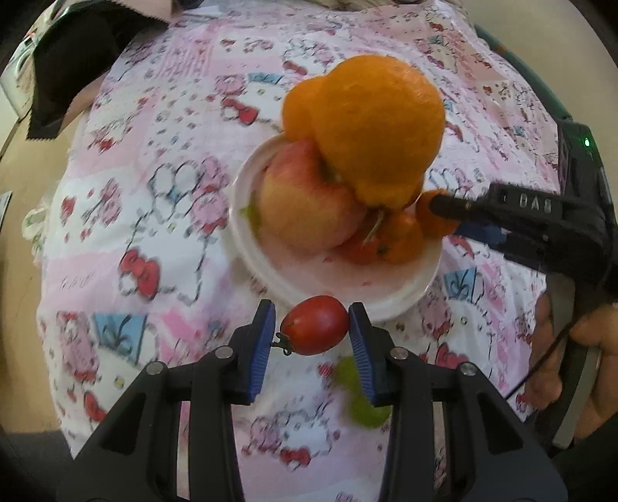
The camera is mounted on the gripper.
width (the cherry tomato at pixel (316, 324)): 3.6 cm.
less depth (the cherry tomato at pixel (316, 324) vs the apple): The cherry tomato.
